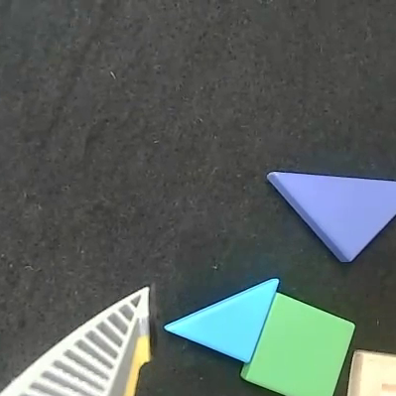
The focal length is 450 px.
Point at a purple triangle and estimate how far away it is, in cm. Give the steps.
Location: (350, 208)
Endpoints: (338, 260), (345, 177)
Size in pixels = sqrt((345 - 338)^2 + (260 - 177)^2) = 83 px
True size ≈ 3.3 cm
Distance from the camera = focal length * true size / size in pixels = 450 * 3.3 / 83 = 17.9 cm
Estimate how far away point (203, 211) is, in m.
0.177
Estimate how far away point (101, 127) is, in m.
0.173
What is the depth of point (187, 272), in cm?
17.4
